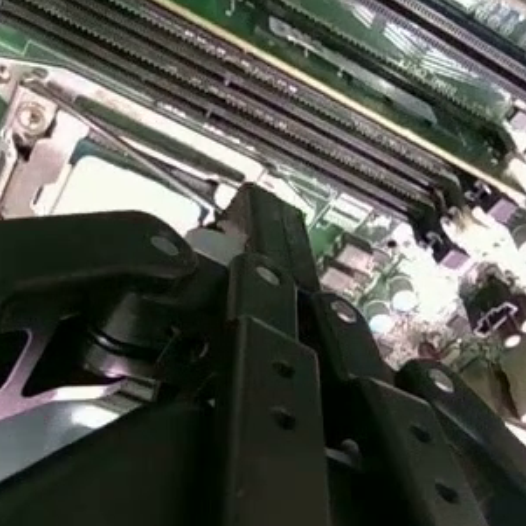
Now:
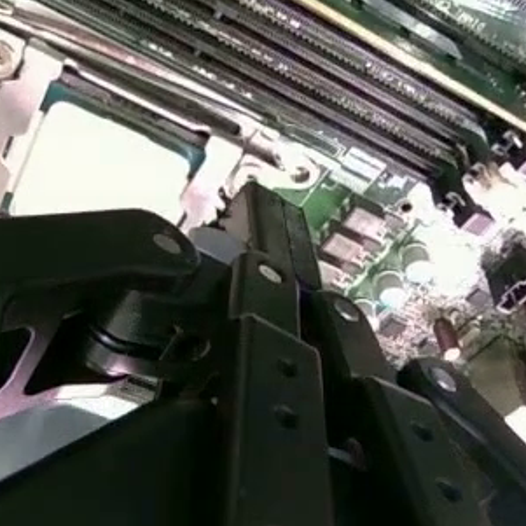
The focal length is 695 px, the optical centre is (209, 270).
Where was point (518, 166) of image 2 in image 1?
[487, 210]
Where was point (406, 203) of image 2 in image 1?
[391, 240]
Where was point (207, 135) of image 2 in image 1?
[216, 183]
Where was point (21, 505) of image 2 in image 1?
on the gripper
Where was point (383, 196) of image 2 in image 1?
[371, 234]
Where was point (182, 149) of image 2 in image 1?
[194, 196]
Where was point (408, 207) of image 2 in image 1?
[392, 243]
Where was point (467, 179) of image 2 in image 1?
[444, 220]
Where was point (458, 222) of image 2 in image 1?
[437, 258]
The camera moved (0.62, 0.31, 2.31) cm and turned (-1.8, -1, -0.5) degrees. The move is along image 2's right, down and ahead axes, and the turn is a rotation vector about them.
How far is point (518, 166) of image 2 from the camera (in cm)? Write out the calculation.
Same point in image 1: (487, 210)
Lens distortion: small
Without the rotation = (487, 210) rotated by (1.8, 1, 0.5) degrees = (503, 190)
Parallax in y = 190 − 166 = 24 px
Pixels from centre = 190 − 270 = -80 px
Depth = (focal length × move down − pixels from centre × move ahead) / parallax = (695 × 0.31 − (-80) × 2.31) / 24 = (215.45 − (-184.8)) / 24 = 400.25 / 24 = 16.7 cm
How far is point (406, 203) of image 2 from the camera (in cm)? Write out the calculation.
Same point in image 1: (391, 240)
Lens distortion: small
Without the rotation = (391, 240) rotated by (1.8, 1, 0.5) degrees = (405, 220)
Parallax in y = 220 − 203 = 17 px
Pixels from centre = 220 − 270 = -50 px
Depth = (focal length × move down − pixels from centre × move ahead) / parallax = (695 × 0.31 − (-50) × 2.31) / 17 = (215.45 − (-115.5)) / 17 = 330.95 / 17 = 19.5 cm
